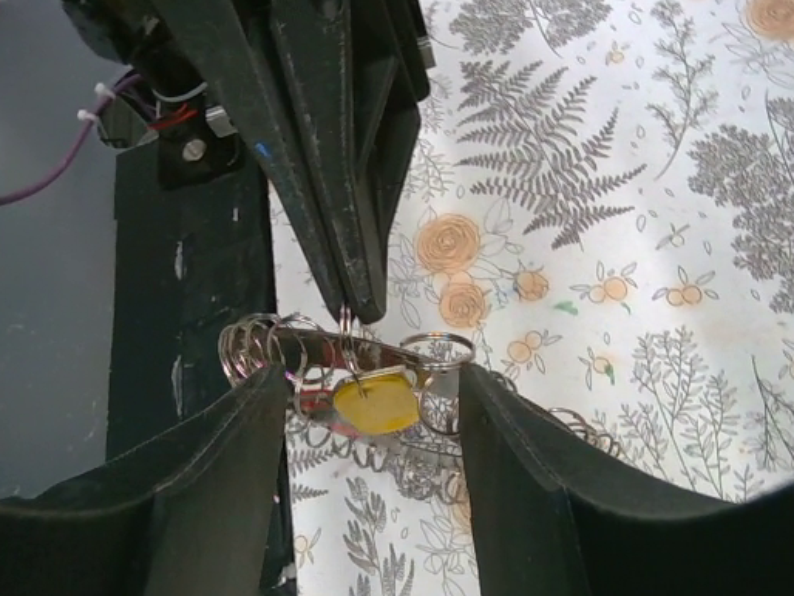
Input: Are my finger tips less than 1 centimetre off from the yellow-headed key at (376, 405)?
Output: No.
